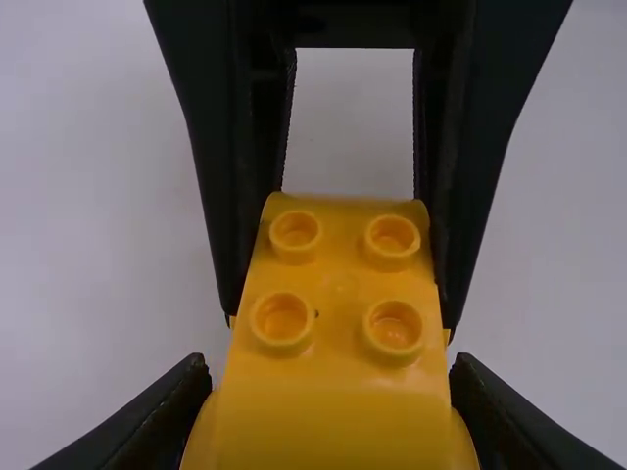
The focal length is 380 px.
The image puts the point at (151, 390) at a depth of 0.070 m.
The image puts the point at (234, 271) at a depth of 0.078 m.
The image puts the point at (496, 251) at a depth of 0.139 m.
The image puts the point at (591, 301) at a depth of 0.127 m.
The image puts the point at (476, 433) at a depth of 0.074 m.
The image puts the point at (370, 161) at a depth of 0.166 m.
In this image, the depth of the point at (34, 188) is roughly 0.155 m.
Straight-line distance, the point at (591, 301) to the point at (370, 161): 0.097 m.
